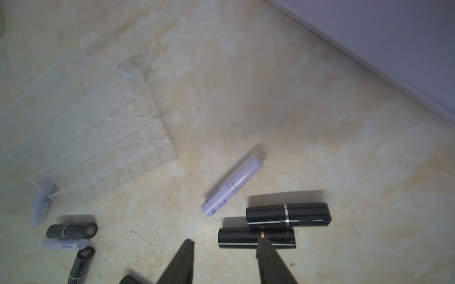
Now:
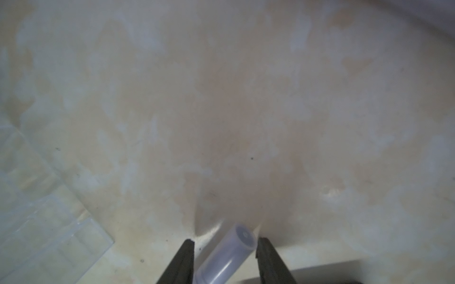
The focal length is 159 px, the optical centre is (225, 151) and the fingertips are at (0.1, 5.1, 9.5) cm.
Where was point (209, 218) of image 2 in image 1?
[239, 151]
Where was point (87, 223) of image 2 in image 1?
[165, 143]
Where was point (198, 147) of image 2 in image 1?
[242, 107]
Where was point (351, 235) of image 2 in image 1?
[318, 172]
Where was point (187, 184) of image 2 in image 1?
[231, 128]
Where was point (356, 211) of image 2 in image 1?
[323, 157]
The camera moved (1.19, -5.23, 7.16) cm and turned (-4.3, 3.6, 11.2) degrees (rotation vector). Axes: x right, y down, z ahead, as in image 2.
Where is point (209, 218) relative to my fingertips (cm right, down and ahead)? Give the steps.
In image 1: (239, 151)
Lens distortion: small, but non-square pixels can throw off triangulation
Depth by eye ~ 9.6 cm
Right of the camera ~ -0.9 cm
Down from the camera ~ 3.8 cm
Offset = (right, down, depth) - fingertips = (-0.9, 3.8, 9.6) - (0.1, 5.1, 9.5) = (-1.0, -1.3, 0.1) cm
Would closing now pinch that exact spot? maybe
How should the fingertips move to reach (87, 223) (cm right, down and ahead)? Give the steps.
In image 1: (165, 143)
Lens distortion: small, but non-square pixels can throw off triangulation
Depth by eye ~ 10.9 cm
Right of the camera ~ -9.5 cm
Down from the camera ~ 4.6 cm
Offset = (right, down, depth) - fingertips = (-9.5, 4.6, 10.9) - (0.1, 5.1, 9.5) = (-9.6, -0.5, 1.4) cm
Would closing now pinch that exact spot? no
